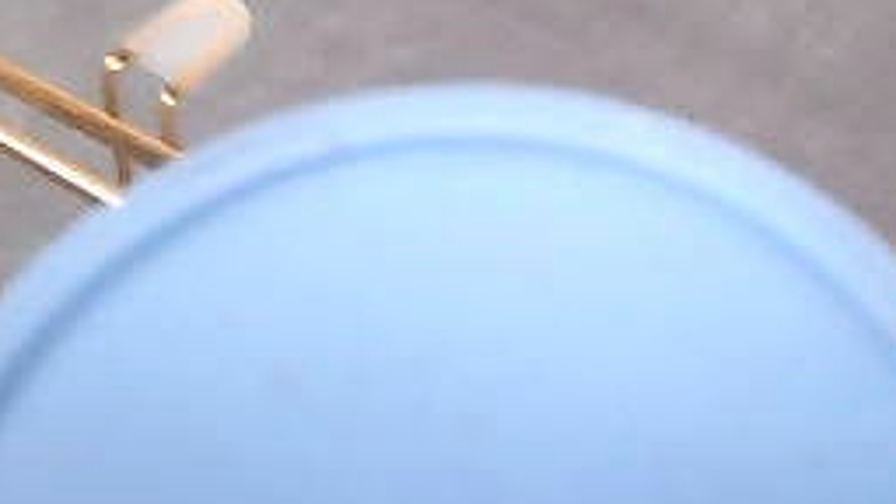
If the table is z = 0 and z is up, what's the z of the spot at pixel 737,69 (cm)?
0.0 cm

